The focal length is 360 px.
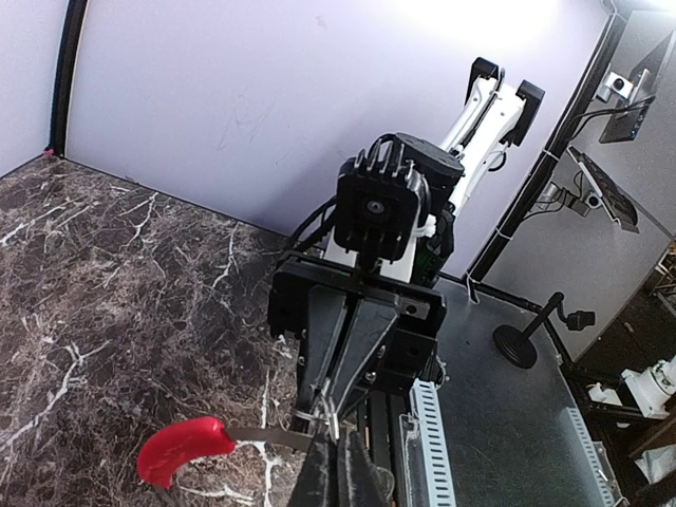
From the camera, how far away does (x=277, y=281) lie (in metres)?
0.200

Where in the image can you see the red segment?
[185,449]

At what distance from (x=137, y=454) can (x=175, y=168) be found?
58.0cm

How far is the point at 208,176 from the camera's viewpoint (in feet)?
2.316

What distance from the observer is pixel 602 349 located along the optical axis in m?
2.620

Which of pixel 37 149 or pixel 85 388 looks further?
pixel 37 149

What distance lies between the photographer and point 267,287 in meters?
0.548

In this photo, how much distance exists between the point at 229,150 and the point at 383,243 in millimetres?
590

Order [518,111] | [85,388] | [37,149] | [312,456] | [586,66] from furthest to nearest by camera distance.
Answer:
[37,149] > [586,66] > [518,111] > [85,388] > [312,456]

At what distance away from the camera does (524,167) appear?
25.82 inches

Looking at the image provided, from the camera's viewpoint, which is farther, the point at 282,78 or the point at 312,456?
the point at 282,78

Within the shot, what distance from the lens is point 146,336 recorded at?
0.388 metres

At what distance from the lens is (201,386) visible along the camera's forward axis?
369 mm

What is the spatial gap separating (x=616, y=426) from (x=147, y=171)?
46.43 inches

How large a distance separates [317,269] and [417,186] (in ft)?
0.268

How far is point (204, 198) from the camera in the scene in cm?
73.2

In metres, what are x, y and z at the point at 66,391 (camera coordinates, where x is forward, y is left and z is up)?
(0.286, 0.270, -0.139)

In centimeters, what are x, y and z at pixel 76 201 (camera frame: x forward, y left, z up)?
(52.1, 43.9, 9.4)
